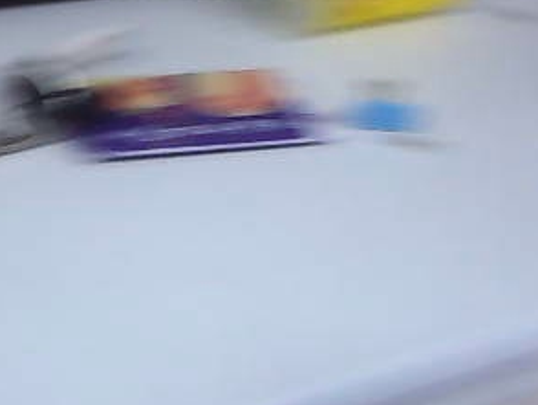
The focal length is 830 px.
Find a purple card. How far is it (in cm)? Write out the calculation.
Location: (218, 109)
Endpoints: (98, 120), (291, 105)
Apparent size = √((291 - 98)² + (120 - 105)²) = 194 px
Real size ≈ 8.6 cm
Depth = focal length · real size / apparent size = 830 · 8.6 / 194 = 36.8 cm
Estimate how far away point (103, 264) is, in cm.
27.8
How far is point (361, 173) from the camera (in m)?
0.329
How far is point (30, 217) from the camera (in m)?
0.300
